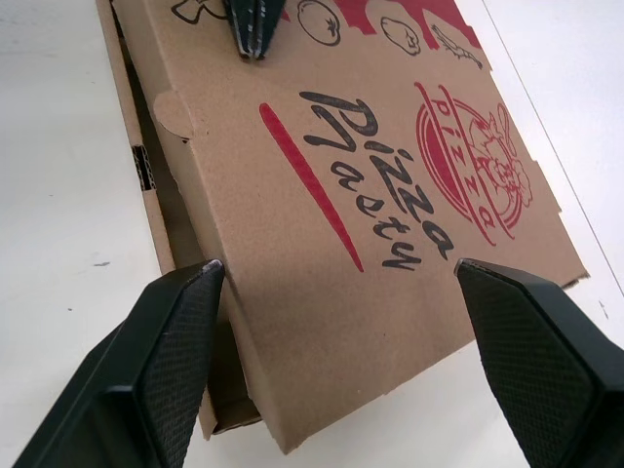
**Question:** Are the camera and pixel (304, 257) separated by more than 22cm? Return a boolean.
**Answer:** False

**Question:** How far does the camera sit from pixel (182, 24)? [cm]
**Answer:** Roughly 11.3cm.

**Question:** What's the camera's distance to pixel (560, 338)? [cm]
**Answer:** Roughly 6.2cm.

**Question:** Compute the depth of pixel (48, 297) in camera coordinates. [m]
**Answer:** Roughly 0.135m.

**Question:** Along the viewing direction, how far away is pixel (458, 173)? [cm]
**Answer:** Roughly 16.4cm.

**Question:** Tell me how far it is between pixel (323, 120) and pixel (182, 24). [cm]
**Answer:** Roughly 5.1cm.

